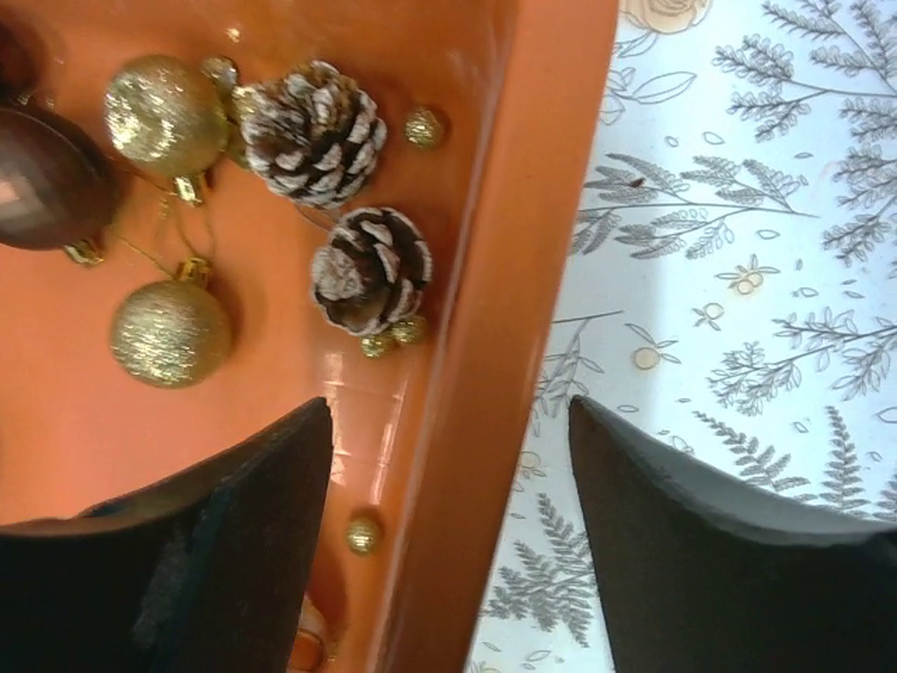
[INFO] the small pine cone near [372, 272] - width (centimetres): 3.7
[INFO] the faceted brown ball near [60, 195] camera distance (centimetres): 17.7
